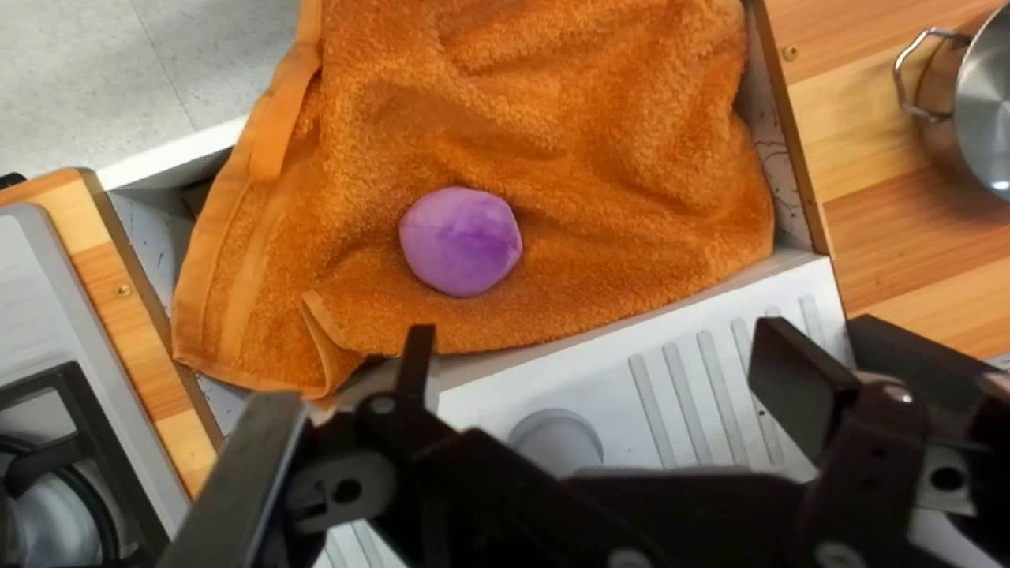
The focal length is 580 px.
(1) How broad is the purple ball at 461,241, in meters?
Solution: 0.061
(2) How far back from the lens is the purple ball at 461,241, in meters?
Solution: 0.297
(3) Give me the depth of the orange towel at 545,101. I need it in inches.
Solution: 11.1
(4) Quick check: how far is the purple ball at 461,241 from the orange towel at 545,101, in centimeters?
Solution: 8.1
